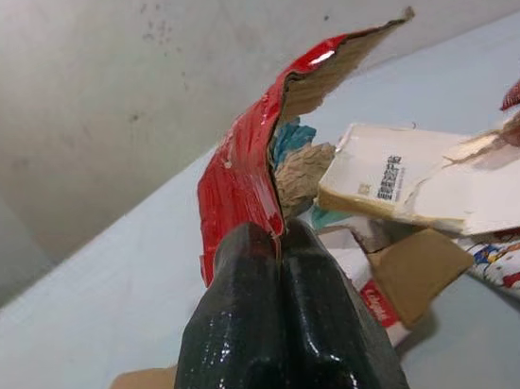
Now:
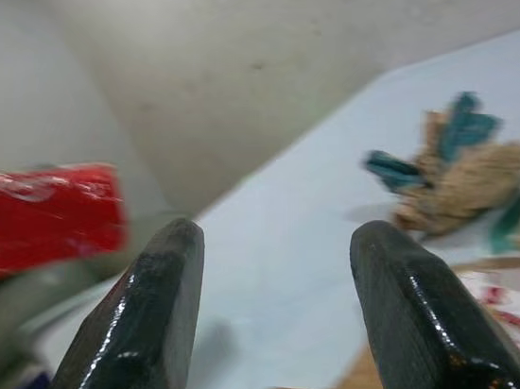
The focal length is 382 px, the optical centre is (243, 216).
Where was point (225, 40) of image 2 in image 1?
[100, 92]
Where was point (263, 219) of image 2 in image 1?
[132, 244]
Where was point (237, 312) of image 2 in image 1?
[97, 326]
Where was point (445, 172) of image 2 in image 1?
[275, 171]
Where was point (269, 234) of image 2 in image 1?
[136, 255]
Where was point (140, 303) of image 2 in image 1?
on the gripper
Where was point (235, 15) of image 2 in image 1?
[109, 69]
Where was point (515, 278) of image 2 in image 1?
[323, 239]
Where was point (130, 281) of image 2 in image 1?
on the gripper
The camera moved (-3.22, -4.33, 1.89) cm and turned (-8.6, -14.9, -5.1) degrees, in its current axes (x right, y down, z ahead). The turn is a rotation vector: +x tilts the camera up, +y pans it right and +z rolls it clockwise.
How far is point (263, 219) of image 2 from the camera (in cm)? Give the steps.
Same point in image 1: (132, 244)
Lens distortion: small
Without the rotation = (132, 244) rotated by (8.6, 14.9, 5.1) degrees = (235, 181)
Parallax in y = 181 - 219 = -38 px
Pixels from centre = 181 - 216 = -35 px
Depth = (focal length · move down - pixels from centre · move ahead) / parallax = (382 · (-4.33) - (-35) · 1.89) / (-38) = (-1654.06 - (-66.15)) / (-38) = -1587.91 / (-38) = 41.8 cm
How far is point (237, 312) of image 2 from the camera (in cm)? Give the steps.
Same point in image 1: (97, 326)
Lens distortion: small
Without the rotation = (97, 326) rotated by (8.6, 14.9, 5.1) degrees = (199, 253)
Parallax in y = 253 - 312 = -59 px
Pixels from centre = 253 - 216 = 37 px
Depth = (focal length · move down - pixels from centre · move ahead) / parallax = (382 · (-4.33) - 37 · 1.89) / (-59) = (-1654.06 - 69.93) / (-59) = -1723.99 / (-59) = 29.2 cm
